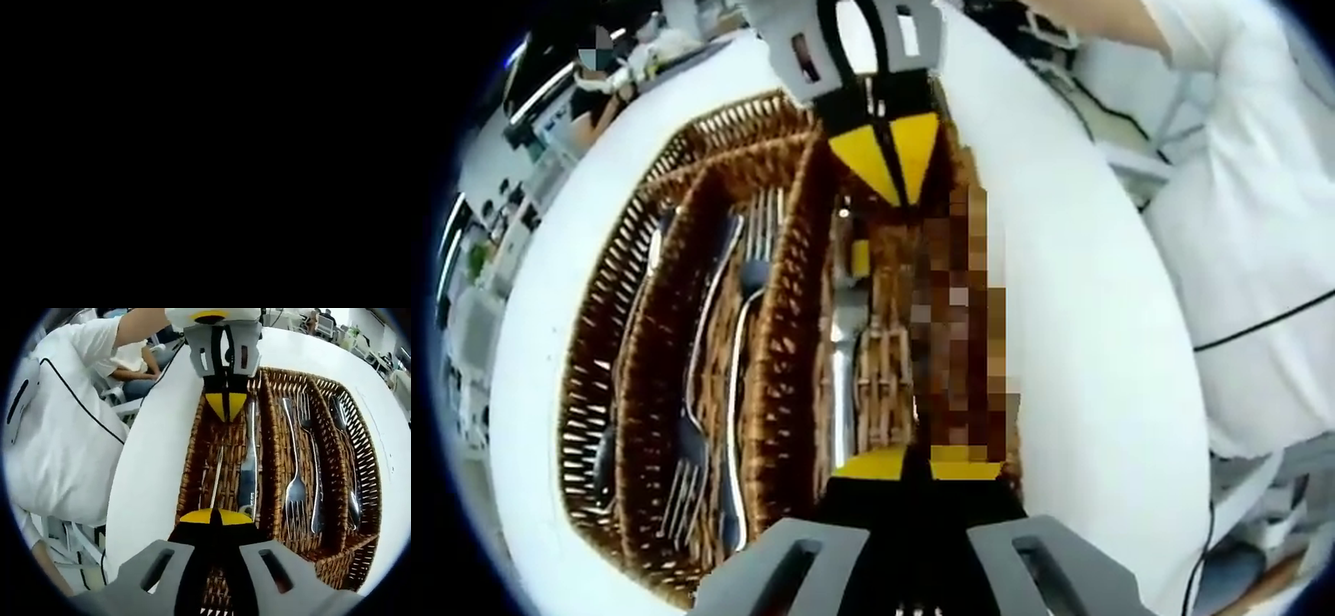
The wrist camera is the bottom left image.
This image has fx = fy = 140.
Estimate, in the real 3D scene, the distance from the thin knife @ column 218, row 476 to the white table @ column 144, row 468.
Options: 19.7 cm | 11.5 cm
11.5 cm

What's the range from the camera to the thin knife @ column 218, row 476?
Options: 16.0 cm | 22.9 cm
16.0 cm

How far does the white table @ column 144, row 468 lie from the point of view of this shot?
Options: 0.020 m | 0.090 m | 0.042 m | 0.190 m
0.190 m

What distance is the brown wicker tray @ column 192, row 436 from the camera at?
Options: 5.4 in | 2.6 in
5.4 in

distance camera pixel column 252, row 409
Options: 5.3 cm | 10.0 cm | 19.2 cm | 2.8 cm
19.2 cm

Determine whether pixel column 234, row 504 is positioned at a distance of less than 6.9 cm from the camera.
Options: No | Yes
No

